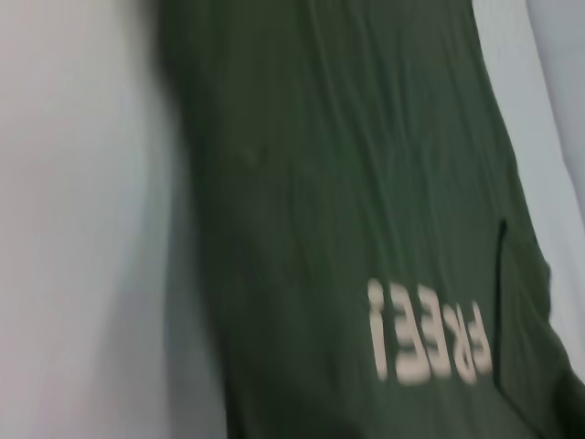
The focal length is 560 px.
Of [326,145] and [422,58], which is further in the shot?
[422,58]

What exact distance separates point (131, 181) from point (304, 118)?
0.131m

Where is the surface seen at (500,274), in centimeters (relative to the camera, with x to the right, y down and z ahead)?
(19.0, 4.6, 49.8)

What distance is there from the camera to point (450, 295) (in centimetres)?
41.0

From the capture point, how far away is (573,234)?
2.638ft

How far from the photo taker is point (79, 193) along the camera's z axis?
0.645ft

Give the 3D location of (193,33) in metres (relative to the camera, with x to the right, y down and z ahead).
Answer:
(-0.042, -0.086, 0.254)

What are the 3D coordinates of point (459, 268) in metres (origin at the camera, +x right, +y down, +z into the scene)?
(0.135, 0.035, 0.438)

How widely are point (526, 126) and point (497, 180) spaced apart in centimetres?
24.1

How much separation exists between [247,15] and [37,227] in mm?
170

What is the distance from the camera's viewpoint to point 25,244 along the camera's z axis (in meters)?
0.176

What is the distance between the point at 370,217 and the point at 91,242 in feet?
0.628

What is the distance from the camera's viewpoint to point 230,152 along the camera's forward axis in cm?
25.4

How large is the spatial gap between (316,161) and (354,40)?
0.130 meters

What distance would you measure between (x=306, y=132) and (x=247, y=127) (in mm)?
55

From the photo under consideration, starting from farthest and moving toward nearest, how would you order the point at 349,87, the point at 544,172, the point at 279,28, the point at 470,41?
the point at 544,172 > the point at 470,41 > the point at 349,87 > the point at 279,28

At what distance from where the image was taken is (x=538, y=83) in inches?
36.14

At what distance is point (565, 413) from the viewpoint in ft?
1.663

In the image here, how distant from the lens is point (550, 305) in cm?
57.2

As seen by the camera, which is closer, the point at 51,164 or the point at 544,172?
the point at 51,164

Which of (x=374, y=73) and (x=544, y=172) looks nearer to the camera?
(x=374, y=73)

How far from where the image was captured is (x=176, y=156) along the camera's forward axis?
236 mm

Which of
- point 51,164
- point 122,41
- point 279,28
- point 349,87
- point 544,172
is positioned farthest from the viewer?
point 544,172
